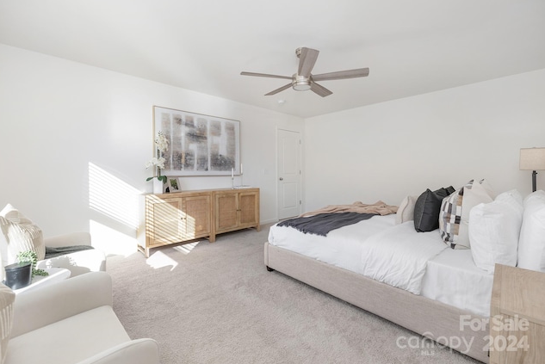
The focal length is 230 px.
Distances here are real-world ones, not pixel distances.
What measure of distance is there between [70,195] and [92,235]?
594mm

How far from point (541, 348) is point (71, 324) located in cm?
190

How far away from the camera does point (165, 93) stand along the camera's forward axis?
12.5ft

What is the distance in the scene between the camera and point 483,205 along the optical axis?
4.92ft

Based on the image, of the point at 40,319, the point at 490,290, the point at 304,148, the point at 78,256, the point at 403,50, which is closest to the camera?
the point at 40,319

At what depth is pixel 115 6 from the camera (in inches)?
79.8

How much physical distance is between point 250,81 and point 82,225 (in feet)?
10.1

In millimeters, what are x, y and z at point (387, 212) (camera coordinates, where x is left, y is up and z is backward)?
(-1554, -420, -3172)

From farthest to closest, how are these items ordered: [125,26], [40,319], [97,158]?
[97,158] > [125,26] > [40,319]

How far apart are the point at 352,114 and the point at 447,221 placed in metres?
3.65

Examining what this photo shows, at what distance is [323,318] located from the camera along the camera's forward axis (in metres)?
1.90

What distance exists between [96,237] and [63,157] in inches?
44.3

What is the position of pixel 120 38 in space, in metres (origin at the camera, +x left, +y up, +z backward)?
(1.62, 1.53, -2.50)

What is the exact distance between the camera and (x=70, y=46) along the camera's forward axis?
2.67 meters

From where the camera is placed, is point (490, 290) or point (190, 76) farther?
point (190, 76)

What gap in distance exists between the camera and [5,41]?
2.57 metres

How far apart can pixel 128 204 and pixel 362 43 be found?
3.73 meters

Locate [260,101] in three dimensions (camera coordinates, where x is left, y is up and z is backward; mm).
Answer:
(235, 1586, -4645)

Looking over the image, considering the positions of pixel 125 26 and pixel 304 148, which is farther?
pixel 304 148

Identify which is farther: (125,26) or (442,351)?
(125,26)

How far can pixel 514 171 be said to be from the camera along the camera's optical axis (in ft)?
11.2

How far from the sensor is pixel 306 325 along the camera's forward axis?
1814mm

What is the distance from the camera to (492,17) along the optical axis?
7.05 feet
